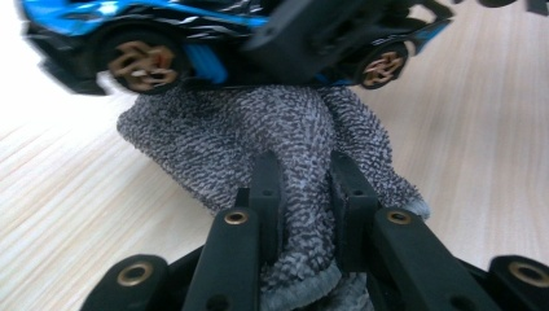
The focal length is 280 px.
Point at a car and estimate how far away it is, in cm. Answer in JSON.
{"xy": [206, 44], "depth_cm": 8.3}
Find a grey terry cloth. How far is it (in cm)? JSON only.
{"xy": [202, 131], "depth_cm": 9.9}
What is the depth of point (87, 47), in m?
0.072
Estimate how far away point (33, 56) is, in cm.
19.9
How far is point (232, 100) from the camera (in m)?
0.096
